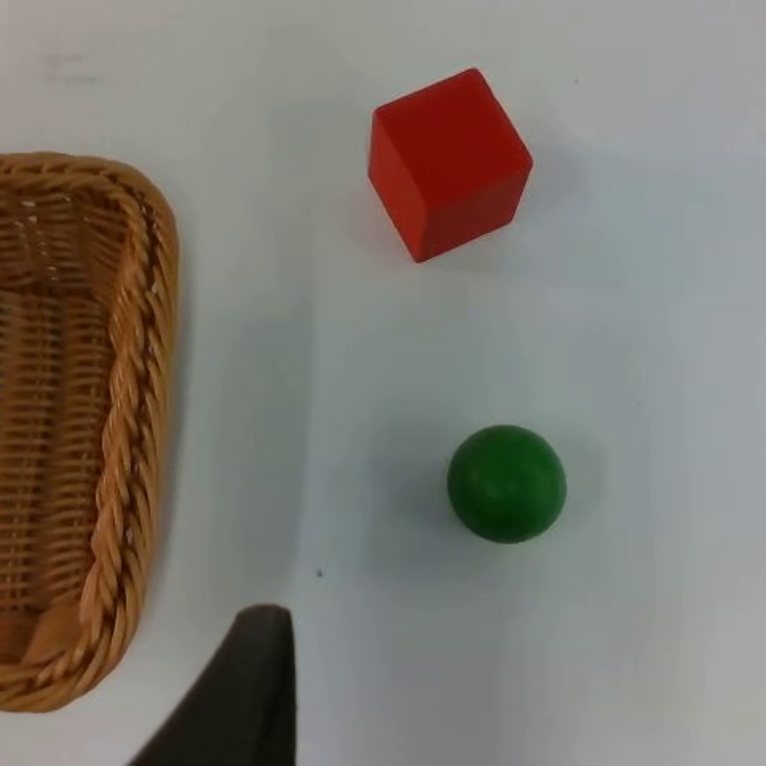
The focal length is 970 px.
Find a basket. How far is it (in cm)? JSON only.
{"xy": [5, 286], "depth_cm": 39.9}
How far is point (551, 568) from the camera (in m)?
0.377
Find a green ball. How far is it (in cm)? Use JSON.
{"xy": [505, 477], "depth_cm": 34.8}
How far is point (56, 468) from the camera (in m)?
0.375
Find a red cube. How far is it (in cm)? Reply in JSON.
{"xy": [447, 160], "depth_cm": 38.2}
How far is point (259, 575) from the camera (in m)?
0.374
